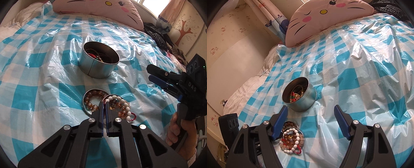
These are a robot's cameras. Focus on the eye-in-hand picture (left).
How wide do my fingers need to spread to hold the round silver metal tin at [95, 68]?
[A] 7 inches
[B] 3 inches
[C] 5 inches
B
